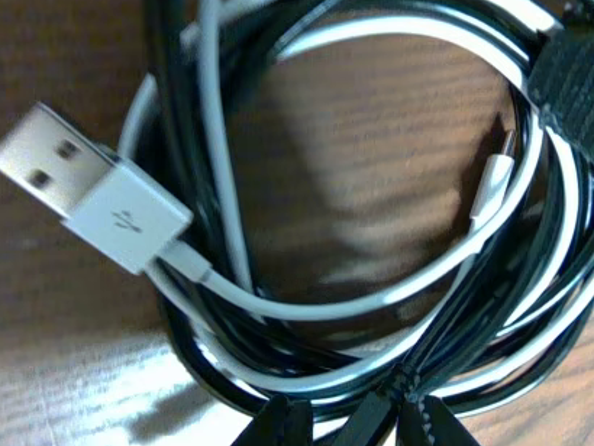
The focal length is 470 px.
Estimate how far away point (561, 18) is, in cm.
9.8
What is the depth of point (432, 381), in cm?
11.6
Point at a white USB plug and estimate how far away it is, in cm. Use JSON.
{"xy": [123, 213], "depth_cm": 7.3}
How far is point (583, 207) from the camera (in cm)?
12.4
